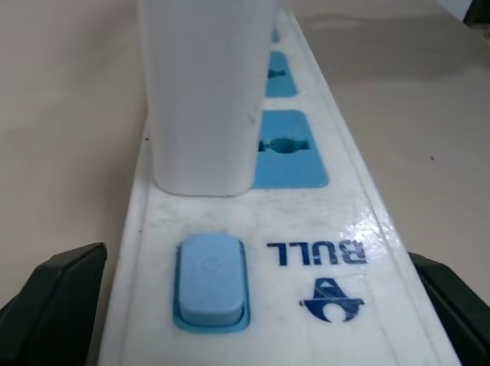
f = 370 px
Do you know how wide the blue switch @ (212, 296) is, in cm?
Answer: It measures about 1.3cm.
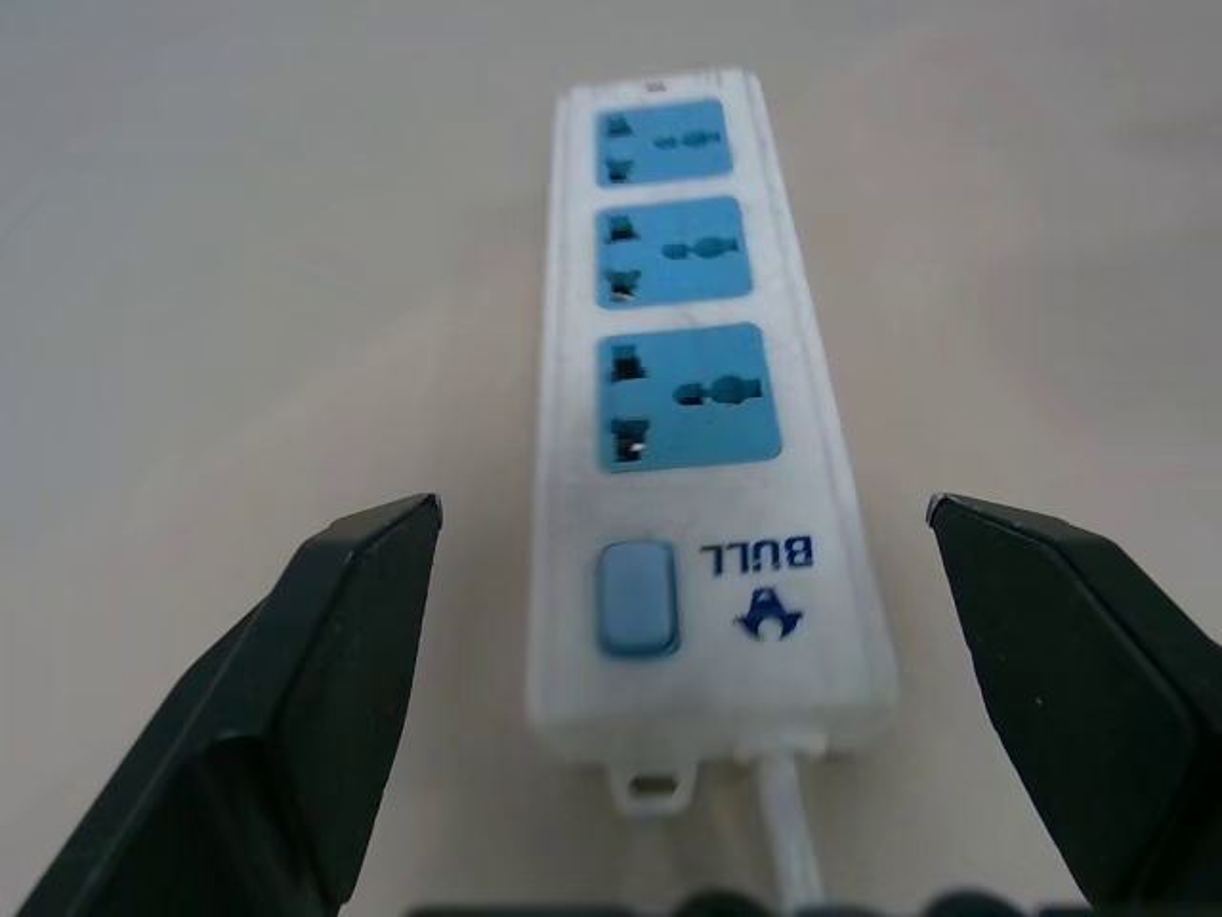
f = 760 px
Do you know how wide the white charger @ (711, 625) is, in cm?
Answer: It measures about 5.5cm.
